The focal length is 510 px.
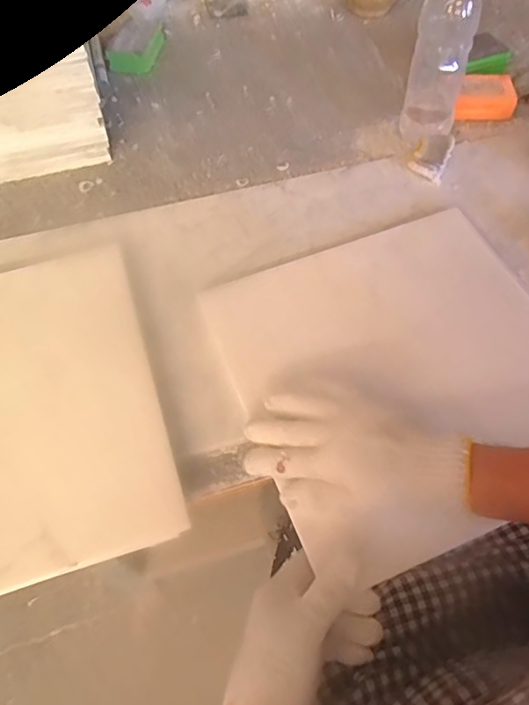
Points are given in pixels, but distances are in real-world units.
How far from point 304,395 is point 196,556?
829 mm

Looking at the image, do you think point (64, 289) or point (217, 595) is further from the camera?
point (217, 595)

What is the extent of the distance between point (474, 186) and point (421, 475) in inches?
15.05

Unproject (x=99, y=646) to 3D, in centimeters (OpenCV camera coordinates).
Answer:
(-33.7, 60.0, 104.5)

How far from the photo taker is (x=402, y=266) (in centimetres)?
53.1

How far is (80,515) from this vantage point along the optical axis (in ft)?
1.308

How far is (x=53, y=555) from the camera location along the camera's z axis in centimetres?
37.7

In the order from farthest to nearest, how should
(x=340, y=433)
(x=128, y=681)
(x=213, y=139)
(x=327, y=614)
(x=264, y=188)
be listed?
1. (x=128, y=681)
2. (x=213, y=139)
3. (x=264, y=188)
4. (x=340, y=433)
5. (x=327, y=614)

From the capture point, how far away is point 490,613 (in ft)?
1.369

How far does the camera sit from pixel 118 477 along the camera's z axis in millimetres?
419

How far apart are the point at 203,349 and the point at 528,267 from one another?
0.343 m

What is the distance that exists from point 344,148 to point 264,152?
103mm

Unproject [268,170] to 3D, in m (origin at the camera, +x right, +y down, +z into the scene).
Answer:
(0.005, -0.220, 0.622)

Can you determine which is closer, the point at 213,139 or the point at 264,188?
the point at 264,188

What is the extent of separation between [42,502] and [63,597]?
83.2cm

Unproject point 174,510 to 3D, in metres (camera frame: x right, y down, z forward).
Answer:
(-0.071, 0.124, 0.403)

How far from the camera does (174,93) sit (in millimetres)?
719

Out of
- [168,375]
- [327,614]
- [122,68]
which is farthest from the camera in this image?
[122,68]

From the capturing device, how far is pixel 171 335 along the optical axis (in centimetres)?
49.3

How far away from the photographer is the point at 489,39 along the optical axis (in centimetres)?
71.0

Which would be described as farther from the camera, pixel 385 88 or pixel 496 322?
pixel 385 88

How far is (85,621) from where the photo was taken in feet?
3.506
